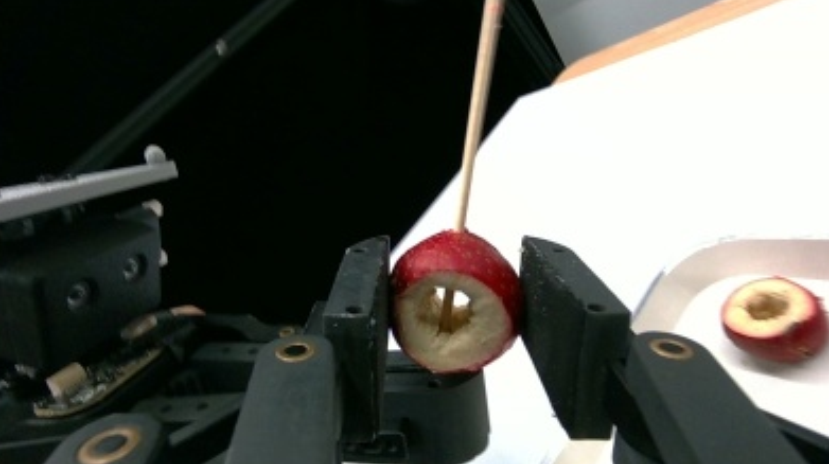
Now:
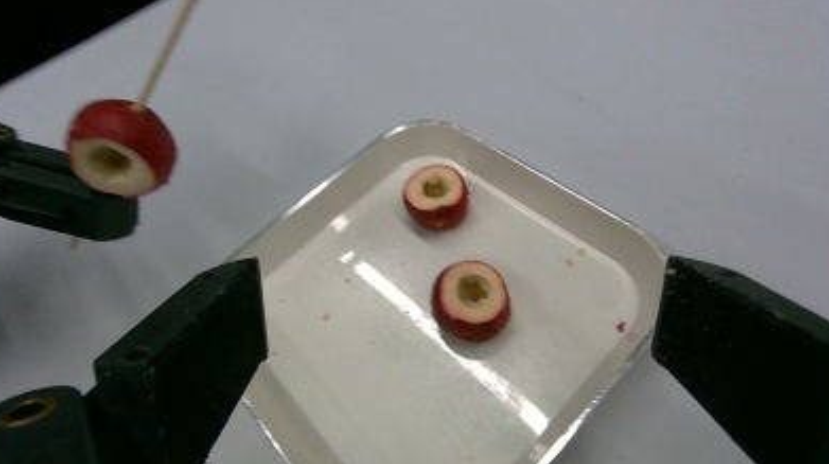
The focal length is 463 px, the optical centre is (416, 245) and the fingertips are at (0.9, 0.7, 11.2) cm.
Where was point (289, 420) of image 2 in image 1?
out of view
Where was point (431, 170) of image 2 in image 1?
[747, 289]
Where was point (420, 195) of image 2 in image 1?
[750, 321]
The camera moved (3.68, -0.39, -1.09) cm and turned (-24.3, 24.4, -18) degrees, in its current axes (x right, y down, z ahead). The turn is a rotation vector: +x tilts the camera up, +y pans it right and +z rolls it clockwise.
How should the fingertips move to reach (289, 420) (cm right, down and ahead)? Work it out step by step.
Match in image 1: out of view, so can't triangulate
Depth by eye ≈ 17.7 cm
Right of the camera = (x − centre x) × depth ÷ focal length = (289 − 416) × 17.7 ÷ 463 = -4.9 cm
Down from the camera = (y − centre y) × depth ÷ focal length = (420 − 245) × 17.7 ÷ 463 = 6.7 cm
From the fingertips = (right, down, depth) − fingertips = (-4.9, 6.7, 17.7) − (0.9, 0.7, 11.2) = (-5.8, 6.0, 6.5) cm
Would closing now pinch that exact spot? no
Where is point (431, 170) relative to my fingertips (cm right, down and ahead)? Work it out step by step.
Match in image 1: (747, 289)
Lens distortion: small
With the camera's turn undone = (747, 289) rotated by (24.3, -24.4, 18) degrees = (515, 156)
Shift in x = 515 − 431 = 84 px
Pixels from centre = 515 − 416 = 99 px
Depth = (focal length × move right − pixels from centre × move ahead) ÷ shift = (463 × 3.68 − 99 × (-1.09)) ÷ 84 = (1703.84 − (-107.91)) ÷ 84 = 1811.75 ÷ 84 = 21.6 cm
Right of the camera = (x − centre x) × depth ÷ focal length = (431 − 416) × 21.6 ÷ 463 = 0.7 cm
Down from the camera = (y − centre y) × depth ÷ focal length = (170 − 245) × 21.6 ÷ 463 = -3.5 cm
From the fingertips = (right, down, depth) − fingertips = (0.7, -3.5, 21.6) − (0.9, 0.7, 11.2) = (-0.2, -4.2, 10.4) cm
Would closing now pinch that exact spot? no
